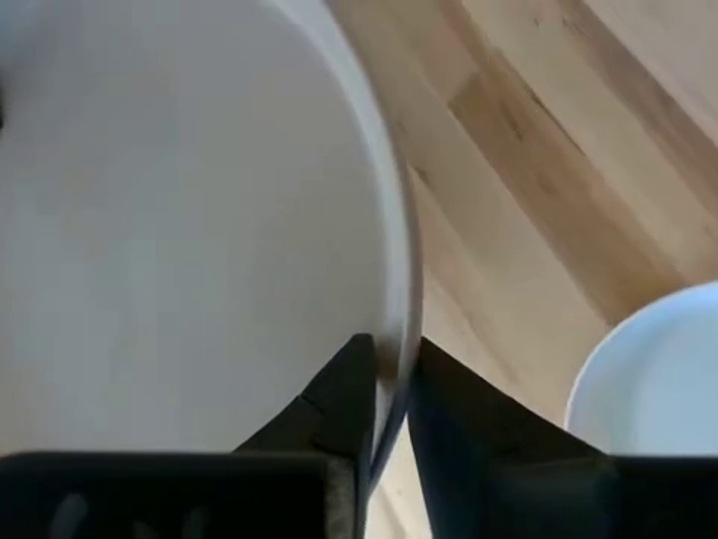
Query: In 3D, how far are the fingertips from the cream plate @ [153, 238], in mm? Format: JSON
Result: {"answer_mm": 86}
